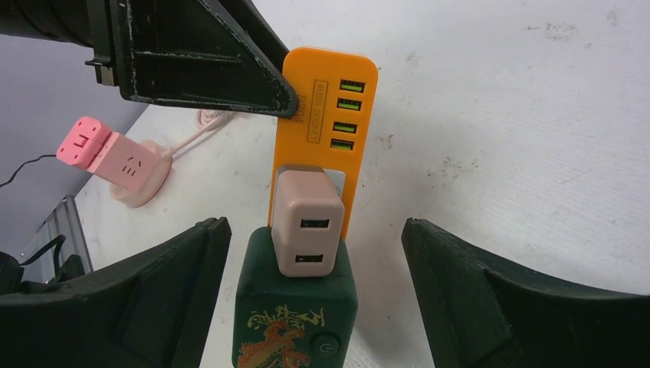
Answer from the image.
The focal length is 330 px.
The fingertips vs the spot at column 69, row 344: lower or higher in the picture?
The fingertips are higher in the picture.
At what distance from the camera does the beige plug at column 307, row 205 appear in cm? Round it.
Approximately 14 centimetres.
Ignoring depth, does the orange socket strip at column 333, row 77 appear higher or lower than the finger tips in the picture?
In the picture, the orange socket strip at column 333, row 77 appears higher than the finger tips.
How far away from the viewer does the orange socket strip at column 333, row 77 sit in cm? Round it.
17 centimetres, roughly.
